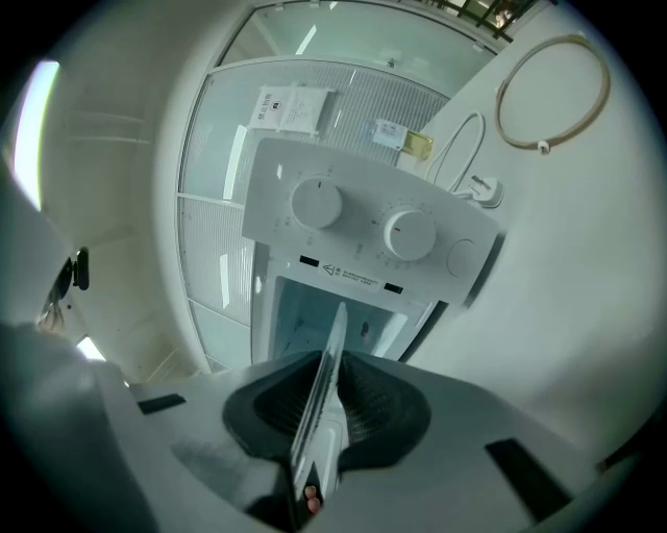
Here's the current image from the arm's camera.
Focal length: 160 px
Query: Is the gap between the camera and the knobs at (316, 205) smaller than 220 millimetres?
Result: Yes.
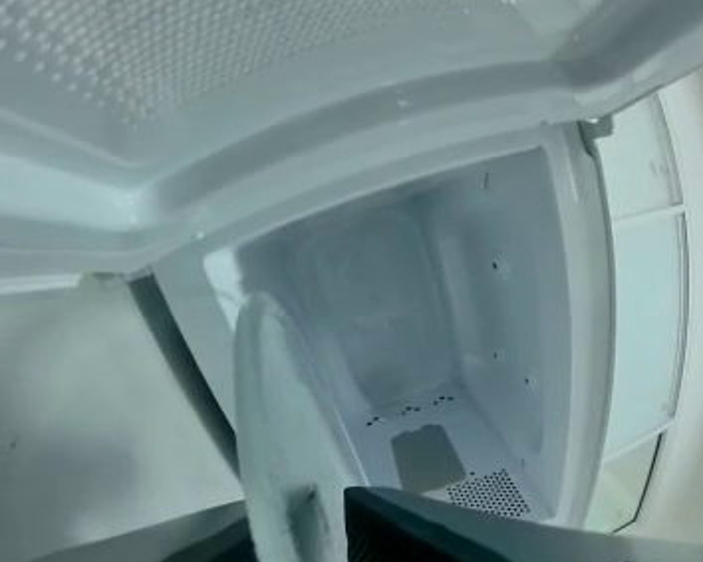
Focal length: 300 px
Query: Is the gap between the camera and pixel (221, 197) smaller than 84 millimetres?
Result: No.
